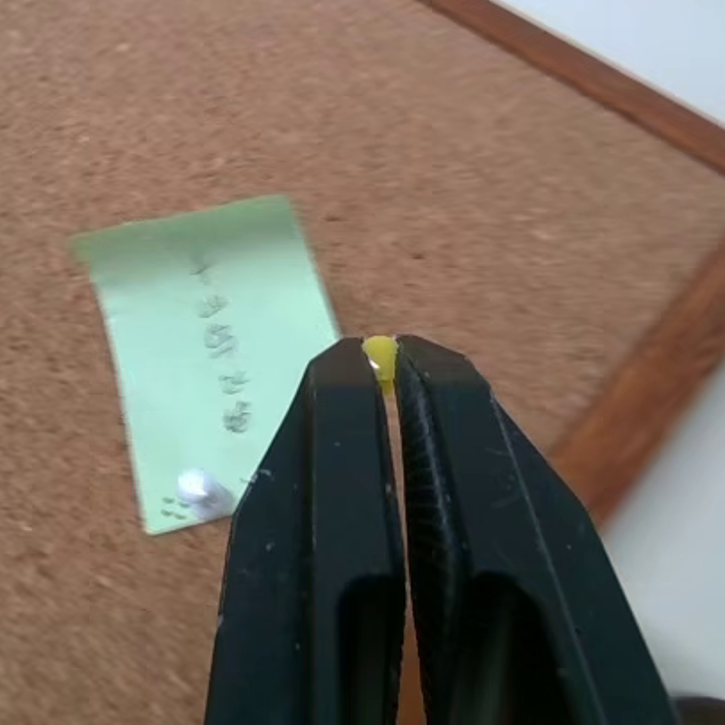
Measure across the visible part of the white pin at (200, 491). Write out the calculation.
Physical size ≈ 1.2 cm
Endpoints: (182, 473), (223, 514)
Apparent size = √((223 − 182)² + (514 − 473)²) = 58 px
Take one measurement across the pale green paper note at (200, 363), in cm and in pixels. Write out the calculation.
Physical size ≈ 5.2 cm
Endpoints: (119, 384), (336, 329)
Apparent size = √((336 − 119)² + (384 − 329)²) = 224 px
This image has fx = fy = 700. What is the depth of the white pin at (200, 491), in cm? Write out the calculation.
Depth = focal length × physical size / apparent size = 700 × 1.2 / 58 = 14.5 cm
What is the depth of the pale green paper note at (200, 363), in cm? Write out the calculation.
Depth = focal length × physical size / apparent size = 700 × 5.2 / 224 = 16.2 cm
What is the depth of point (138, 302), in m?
0.171
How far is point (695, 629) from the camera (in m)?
0.143
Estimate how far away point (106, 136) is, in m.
0.203
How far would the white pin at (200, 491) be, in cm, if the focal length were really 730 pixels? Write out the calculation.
Depth = focal length × physical size / apparent size = 730 × 1.2 / 58 = 15.1 cm
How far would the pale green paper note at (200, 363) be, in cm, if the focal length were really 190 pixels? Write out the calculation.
Depth = focal length × physical size / apparent size = 190 × 5.2 / 224 = 4.4 cm
